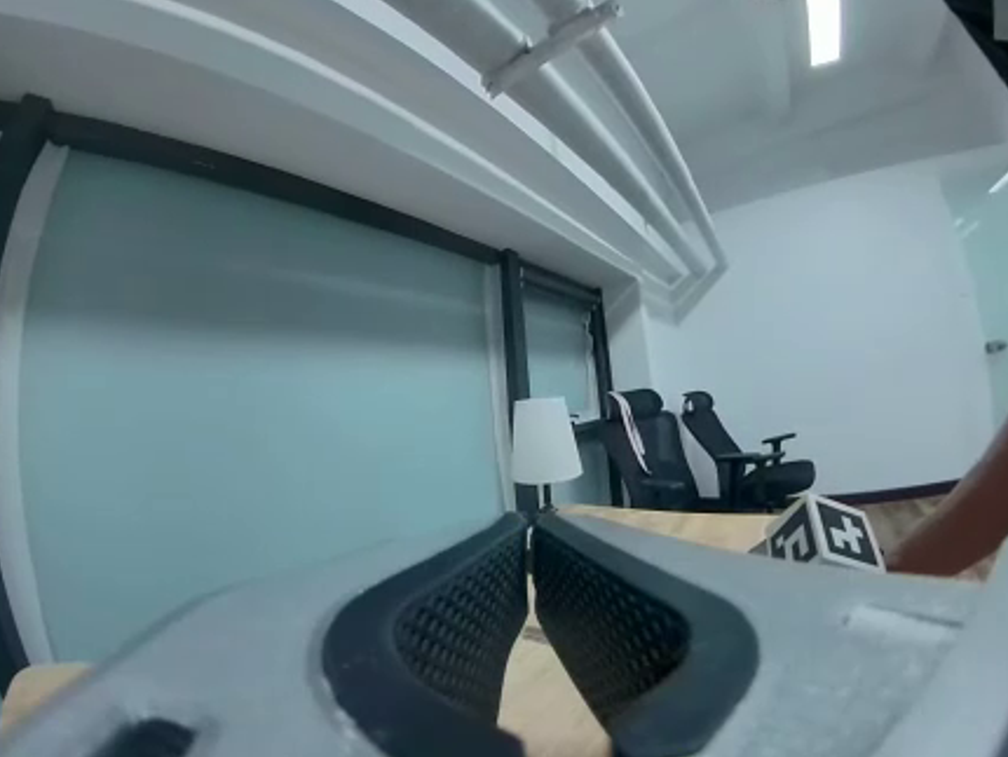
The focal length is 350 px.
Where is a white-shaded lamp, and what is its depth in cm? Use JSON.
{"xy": [545, 441], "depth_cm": 72.0}
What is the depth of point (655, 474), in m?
1.744
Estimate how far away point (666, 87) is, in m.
2.192
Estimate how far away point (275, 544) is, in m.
0.732
